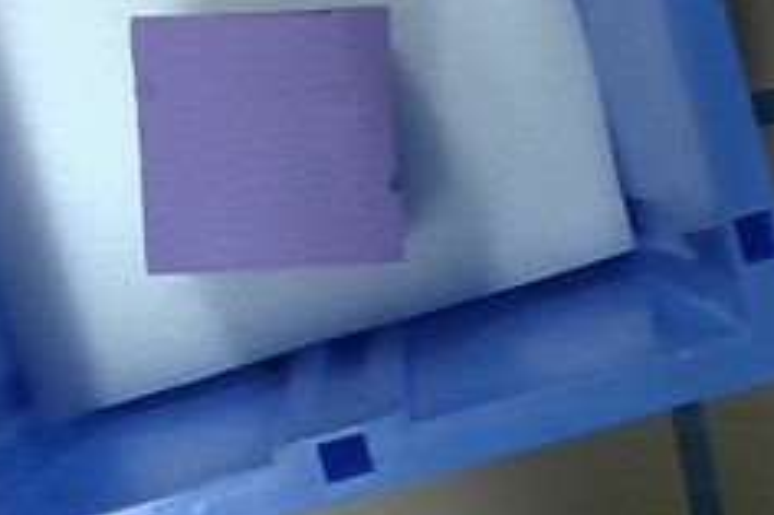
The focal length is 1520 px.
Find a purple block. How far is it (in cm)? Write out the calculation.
Pixel: (267, 136)
Edges: (141, 148), (399, 132)
Apparent span = sqrt((399 - 141)**2 + (148 - 132)**2) = 258 px
True span ~ 6.0 cm
Depth = focal length * true span / apparent span = 1520 * 6.0 / 258 = 35.3 cm
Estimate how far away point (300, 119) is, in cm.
35.5
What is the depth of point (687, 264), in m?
0.359
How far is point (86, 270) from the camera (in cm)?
40.9
